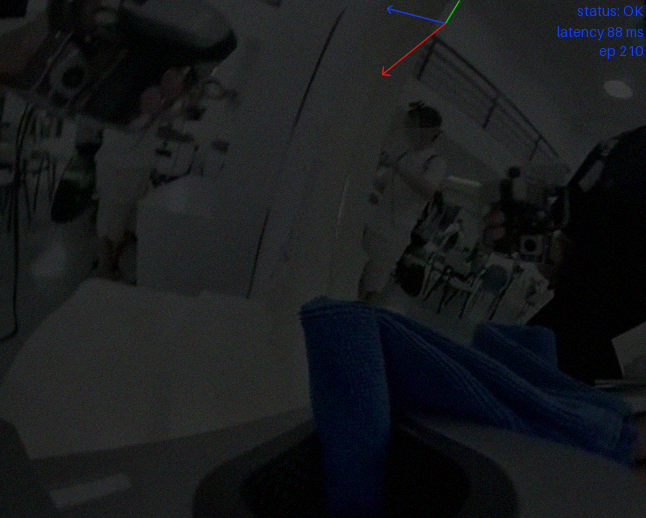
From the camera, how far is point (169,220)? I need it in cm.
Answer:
119 centimeters
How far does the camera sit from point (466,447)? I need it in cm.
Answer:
6 centimeters
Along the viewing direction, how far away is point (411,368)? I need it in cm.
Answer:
9 centimeters
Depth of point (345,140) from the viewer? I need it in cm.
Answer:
27 centimeters
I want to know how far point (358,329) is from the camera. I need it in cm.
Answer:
8 centimeters
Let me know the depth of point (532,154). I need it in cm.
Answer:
352 centimeters
